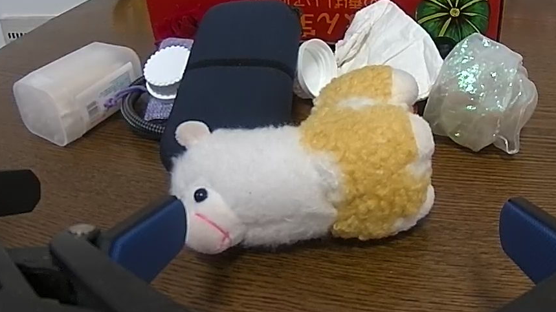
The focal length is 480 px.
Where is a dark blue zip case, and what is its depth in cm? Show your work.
Position in the image: (241, 67)
Endpoints: (180, 81), (293, 93)
Size in pixels = sqrt((293 - 180)^2 + (93 - 81)^2) = 114 px
Actual size ≈ 7.0 cm
Distance = focal length * actual size / size in pixels = 480 * 7.0 / 114 = 29.5 cm
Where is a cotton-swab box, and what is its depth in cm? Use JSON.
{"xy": [76, 90], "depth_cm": 28.9}
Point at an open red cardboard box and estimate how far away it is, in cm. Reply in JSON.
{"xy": [325, 2], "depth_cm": 39.4}
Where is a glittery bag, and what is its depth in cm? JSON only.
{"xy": [480, 93], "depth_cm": 25.2}
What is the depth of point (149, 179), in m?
0.26
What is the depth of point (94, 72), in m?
0.31
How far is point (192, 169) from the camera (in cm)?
20.1
